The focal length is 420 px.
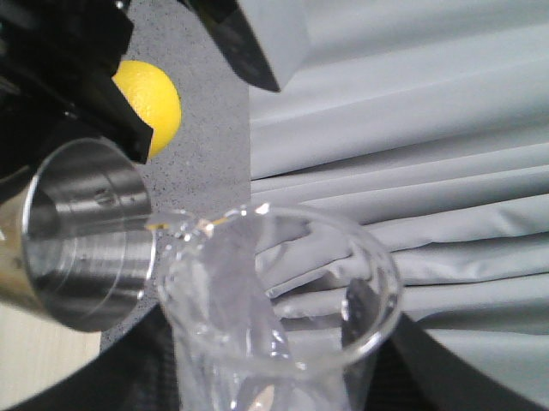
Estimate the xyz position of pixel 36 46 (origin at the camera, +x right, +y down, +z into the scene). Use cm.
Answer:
(-7.1, -4.4, 12.5)

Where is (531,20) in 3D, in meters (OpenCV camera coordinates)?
(0.387, -0.268, 0.645)

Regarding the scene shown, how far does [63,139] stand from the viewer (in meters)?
0.13

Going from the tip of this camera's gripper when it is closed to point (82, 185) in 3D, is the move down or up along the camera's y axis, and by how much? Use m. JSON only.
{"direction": "up", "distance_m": 0.035}

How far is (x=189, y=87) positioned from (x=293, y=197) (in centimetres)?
22.4

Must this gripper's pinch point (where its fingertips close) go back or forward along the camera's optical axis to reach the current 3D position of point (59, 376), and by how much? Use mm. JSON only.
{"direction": "forward", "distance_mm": 131}

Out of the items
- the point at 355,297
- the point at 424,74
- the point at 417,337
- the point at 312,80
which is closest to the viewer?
the point at 417,337

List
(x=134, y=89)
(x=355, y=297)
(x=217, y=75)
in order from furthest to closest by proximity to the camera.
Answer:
1. (x=217, y=75)
2. (x=134, y=89)
3. (x=355, y=297)

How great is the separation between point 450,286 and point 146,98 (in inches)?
16.56

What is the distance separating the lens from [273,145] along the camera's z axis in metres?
0.67

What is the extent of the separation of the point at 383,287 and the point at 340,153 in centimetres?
52.4

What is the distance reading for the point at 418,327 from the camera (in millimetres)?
85

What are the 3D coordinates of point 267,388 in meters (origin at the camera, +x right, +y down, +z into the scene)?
(-0.002, 0.037, 0.081)

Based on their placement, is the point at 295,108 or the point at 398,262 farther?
the point at 295,108

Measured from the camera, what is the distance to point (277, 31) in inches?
4.74

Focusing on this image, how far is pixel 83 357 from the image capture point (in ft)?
0.88

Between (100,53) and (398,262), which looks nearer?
(100,53)

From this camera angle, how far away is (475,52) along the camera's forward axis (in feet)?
2.15

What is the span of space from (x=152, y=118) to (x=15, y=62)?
0.525 feet

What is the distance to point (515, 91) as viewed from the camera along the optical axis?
1.894 feet

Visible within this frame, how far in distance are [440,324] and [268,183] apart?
31.4 cm

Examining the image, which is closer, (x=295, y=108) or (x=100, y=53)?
(x=100, y=53)

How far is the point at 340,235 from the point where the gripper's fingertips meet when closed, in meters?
0.06

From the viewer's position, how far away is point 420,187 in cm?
56.2

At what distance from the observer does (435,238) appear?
52.9 cm

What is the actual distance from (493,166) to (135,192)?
52.9 cm

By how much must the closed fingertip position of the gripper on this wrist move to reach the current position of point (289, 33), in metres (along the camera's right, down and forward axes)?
(0.003, -0.079, 0.005)
